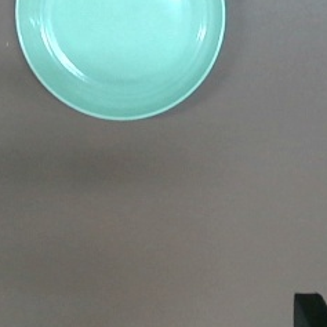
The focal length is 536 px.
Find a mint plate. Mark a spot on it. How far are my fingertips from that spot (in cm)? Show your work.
Where the fingertips would meet: pixel (136, 304), depth: about 16.4 cm
Mint plate: pixel (120, 10), depth: about 52.2 cm
Ahead = object depth - fingertip depth = 52.2 - 16.4 = 35.8 cm
Right of the fingertips: about -3.9 cm
Down from the fingertips: about -15.7 cm
Straight-line distance = sqrt(ahead^2 + right^2 + down^2) = sqrt(35.8^2 + (-3.9)^2 + (-15.7)^2) = 39.3 cm
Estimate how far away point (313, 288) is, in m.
0.572
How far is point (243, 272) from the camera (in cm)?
57.2
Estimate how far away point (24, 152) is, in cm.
55.8
